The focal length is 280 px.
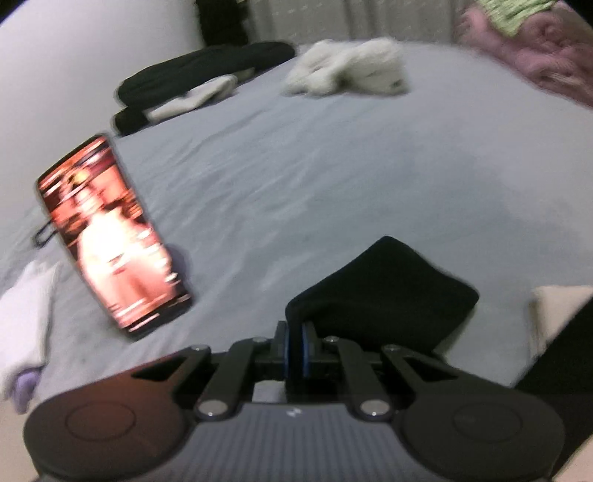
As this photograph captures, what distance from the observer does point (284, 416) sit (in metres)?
0.056

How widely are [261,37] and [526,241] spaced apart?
248.5 centimetres

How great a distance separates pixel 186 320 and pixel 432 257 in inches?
7.67

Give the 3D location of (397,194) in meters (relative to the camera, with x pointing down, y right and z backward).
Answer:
(-0.063, 0.097, -0.246)

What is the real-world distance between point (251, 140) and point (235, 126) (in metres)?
0.087

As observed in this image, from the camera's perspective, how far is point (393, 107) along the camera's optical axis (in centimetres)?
38.5

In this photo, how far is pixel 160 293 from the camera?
7.85 inches

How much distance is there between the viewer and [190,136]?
452 millimetres

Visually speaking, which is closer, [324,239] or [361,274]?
[361,274]

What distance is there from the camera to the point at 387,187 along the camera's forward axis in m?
0.254

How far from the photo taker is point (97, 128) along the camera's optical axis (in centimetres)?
111.7

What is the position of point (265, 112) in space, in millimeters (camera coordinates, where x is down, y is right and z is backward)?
(-269, -54, -450)

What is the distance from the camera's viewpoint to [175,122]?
552 mm

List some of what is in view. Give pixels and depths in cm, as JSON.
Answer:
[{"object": "lit phone", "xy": [111, 237], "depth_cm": 17.5}, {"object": "black sock", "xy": [382, 293], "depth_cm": 17.0}]

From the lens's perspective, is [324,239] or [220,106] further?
[220,106]

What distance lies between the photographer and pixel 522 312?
0.487 ft

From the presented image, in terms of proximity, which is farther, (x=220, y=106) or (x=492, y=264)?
(x=220, y=106)

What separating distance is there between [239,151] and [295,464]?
378mm
